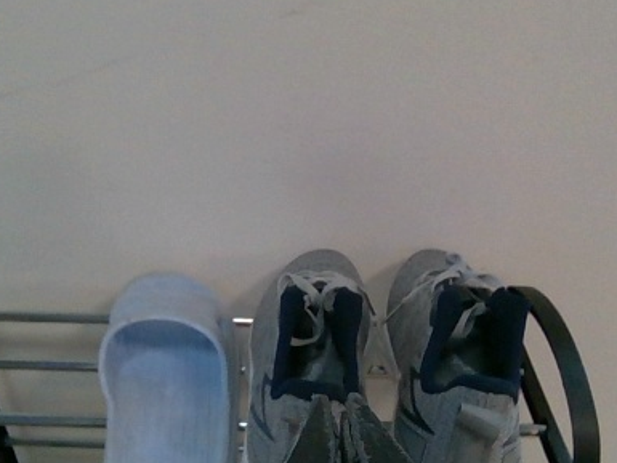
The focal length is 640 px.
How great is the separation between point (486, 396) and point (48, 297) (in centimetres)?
39.5

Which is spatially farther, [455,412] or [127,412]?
[127,412]

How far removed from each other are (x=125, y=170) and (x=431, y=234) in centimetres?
24.7

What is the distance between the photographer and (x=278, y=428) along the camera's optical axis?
31.3 centimetres

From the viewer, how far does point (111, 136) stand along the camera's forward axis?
472mm

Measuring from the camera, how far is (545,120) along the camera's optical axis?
0.48 meters

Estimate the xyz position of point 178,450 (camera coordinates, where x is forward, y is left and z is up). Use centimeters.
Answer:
(38.9, 8.1, -13.8)

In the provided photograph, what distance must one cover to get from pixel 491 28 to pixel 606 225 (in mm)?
195

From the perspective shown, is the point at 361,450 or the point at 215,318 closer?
the point at 361,450

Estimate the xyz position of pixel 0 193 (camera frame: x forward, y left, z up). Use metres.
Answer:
(0.492, 0.241, 0.030)

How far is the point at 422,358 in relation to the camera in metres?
0.35

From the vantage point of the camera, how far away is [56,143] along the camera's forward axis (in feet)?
1.55

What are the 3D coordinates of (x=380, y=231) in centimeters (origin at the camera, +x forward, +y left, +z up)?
(52.0, -5.8, -0.1)

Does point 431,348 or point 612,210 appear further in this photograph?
point 612,210

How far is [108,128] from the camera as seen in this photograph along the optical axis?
1.541ft

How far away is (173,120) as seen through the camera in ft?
1.54

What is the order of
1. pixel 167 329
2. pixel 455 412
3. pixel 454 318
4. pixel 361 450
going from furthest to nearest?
1. pixel 167 329
2. pixel 454 318
3. pixel 455 412
4. pixel 361 450

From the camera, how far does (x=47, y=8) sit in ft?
1.40

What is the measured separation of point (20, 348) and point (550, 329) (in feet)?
1.48

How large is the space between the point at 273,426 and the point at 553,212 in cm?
31.4

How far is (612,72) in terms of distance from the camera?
0.46 m

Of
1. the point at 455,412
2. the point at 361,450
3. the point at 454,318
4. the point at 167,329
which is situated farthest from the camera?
the point at 167,329

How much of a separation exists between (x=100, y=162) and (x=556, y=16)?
13.36 inches
